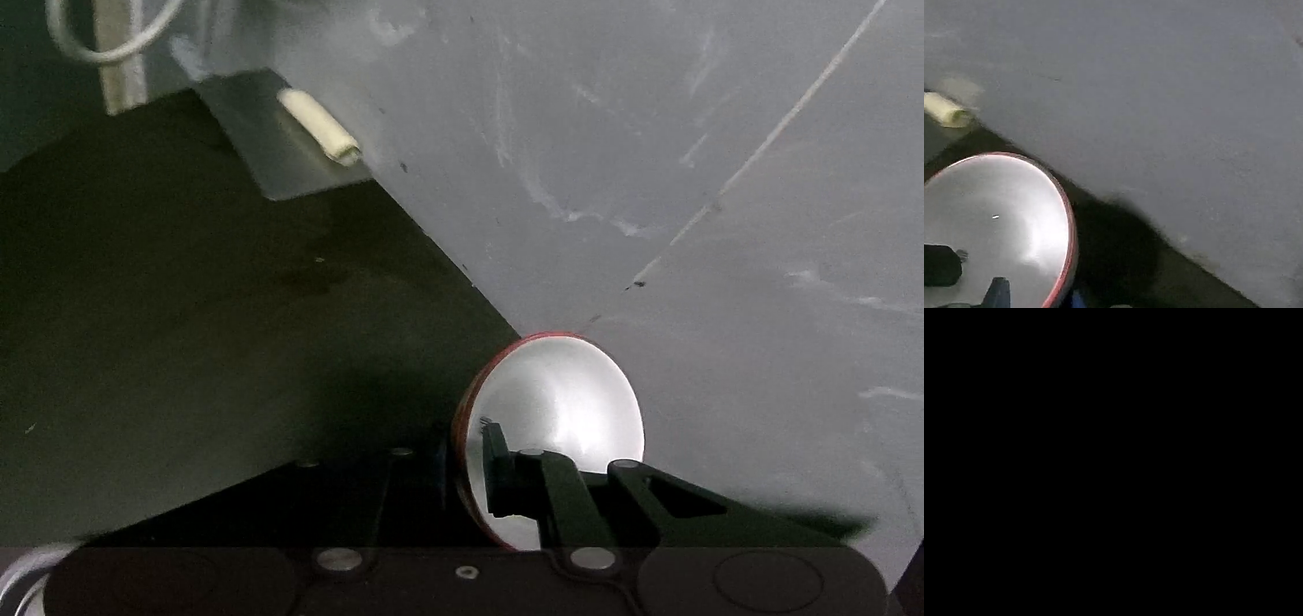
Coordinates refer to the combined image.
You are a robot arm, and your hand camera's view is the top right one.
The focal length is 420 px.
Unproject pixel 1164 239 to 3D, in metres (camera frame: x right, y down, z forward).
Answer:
(0.026, 0.042, 0.203)

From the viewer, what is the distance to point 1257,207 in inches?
4.87

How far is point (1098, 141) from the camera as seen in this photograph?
0.189 metres

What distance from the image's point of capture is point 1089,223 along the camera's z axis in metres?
0.226

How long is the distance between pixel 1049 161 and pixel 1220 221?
0.147 meters

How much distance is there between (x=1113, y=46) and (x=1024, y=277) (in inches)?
3.72

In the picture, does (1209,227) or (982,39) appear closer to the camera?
(1209,227)

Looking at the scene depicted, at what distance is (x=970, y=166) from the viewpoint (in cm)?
16.3

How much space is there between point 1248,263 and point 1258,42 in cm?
9.5

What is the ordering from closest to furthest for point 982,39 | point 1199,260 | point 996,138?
1. point 1199,260
2. point 982,39
3. point 996,138

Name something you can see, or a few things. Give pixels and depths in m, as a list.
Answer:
- bowl [999,216]: 0.167 m

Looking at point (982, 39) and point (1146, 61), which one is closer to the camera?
point (1146, 61)

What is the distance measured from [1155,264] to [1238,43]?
0.131 metres

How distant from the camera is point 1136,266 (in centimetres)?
19.5

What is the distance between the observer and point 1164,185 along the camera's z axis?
166 millimetres

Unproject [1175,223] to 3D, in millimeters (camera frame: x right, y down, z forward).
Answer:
(28, 30, 180)

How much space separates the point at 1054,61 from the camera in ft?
0.542

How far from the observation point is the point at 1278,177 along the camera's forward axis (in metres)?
0.107
